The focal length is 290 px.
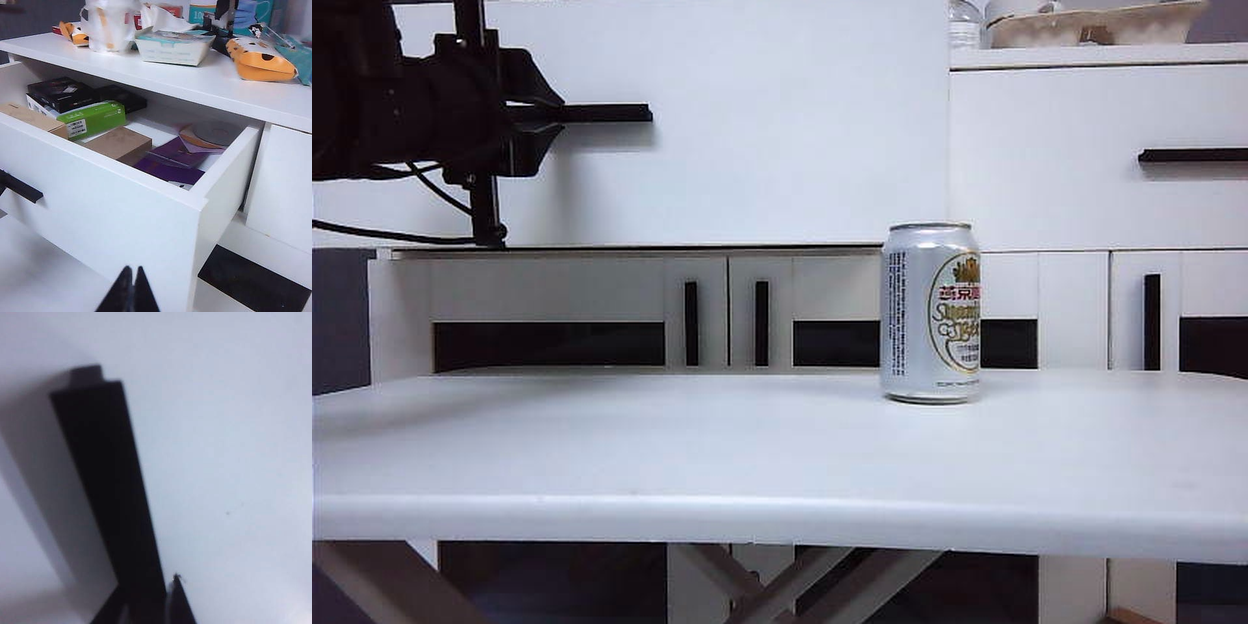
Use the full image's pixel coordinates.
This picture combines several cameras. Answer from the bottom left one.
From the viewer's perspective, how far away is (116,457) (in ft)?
0.22

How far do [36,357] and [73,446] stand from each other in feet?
0.07

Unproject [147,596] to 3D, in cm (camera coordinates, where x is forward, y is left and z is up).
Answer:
(8.8, 0.2, -3.8)

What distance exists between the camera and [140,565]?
83mm

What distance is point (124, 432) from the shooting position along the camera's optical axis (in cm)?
6.5

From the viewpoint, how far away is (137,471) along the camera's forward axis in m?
0.07

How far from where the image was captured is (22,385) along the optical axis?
0.07 metres

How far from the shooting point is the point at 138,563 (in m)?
0.08

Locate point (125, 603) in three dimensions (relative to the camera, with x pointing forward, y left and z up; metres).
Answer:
(0.086, 0.009, -0.039)

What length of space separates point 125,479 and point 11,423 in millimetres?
30

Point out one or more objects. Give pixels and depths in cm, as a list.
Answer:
- handle (107,494): 7.1 cm

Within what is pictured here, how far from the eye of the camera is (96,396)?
62mm

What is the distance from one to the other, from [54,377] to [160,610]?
72mm

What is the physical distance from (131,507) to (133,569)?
0.069 feet

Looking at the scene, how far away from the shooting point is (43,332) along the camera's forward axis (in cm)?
6.4
